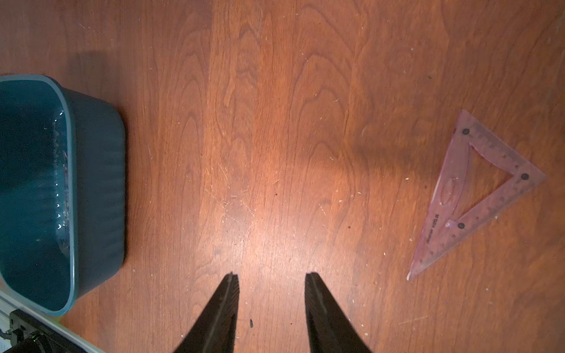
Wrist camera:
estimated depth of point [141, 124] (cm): 24
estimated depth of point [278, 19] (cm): 18
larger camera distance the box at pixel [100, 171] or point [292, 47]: box at pixel [100, 171]
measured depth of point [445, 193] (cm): 16
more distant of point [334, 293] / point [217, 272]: point [217, 272]
